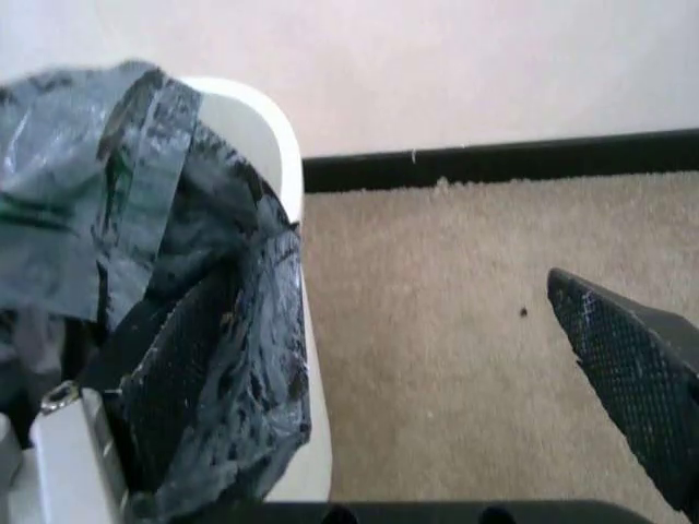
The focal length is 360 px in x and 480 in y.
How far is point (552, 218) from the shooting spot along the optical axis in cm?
52.3

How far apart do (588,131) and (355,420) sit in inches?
18.61

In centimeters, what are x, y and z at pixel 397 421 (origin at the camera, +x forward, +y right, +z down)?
(39.1, 5.9, 13.0)

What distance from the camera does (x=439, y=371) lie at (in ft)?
1.368

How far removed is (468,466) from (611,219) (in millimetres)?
364

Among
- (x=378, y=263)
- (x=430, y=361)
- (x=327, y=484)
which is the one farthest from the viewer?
(x=378, y=263)

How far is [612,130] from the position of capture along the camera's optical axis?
0.524 meters

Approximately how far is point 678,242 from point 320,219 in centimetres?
50.9

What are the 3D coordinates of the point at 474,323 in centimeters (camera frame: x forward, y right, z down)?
(44.7, 16.5, 5.6)

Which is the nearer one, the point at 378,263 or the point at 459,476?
the point at 459,476

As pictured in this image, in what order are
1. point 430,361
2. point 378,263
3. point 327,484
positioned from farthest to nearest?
point 378,263
point 430,361
point 327,484

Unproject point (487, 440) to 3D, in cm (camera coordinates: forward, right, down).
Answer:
(36.6, 15.0, 13.7)

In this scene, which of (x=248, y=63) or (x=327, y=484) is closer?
(x=327, y=484)

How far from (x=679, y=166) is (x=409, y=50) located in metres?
0.440

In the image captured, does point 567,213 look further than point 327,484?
Yes

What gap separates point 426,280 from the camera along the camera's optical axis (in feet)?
1.627

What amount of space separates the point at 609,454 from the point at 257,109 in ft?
1.316

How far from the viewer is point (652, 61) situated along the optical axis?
0.467 meters

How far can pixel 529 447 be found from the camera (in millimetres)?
357

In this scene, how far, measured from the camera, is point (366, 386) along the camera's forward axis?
1.380 feet

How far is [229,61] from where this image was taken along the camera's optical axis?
1.725 ft

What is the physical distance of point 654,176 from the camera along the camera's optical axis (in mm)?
539

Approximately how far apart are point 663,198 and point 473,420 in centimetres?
41.0
